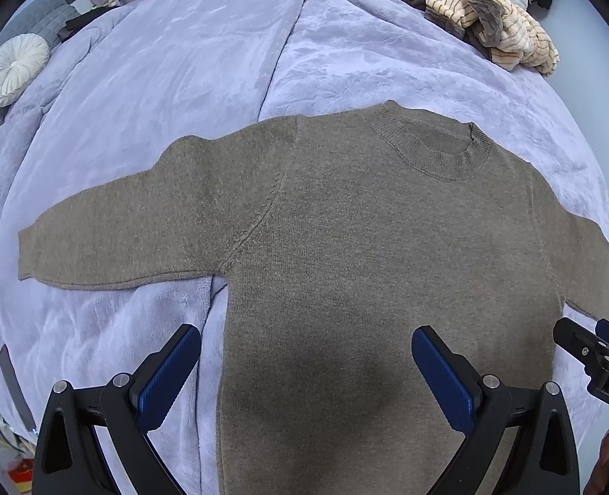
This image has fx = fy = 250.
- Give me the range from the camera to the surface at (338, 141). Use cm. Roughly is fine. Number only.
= 25
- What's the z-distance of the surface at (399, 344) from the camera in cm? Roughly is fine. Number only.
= 20
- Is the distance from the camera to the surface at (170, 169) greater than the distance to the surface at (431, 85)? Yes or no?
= No
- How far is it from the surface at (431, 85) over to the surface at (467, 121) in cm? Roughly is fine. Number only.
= 7
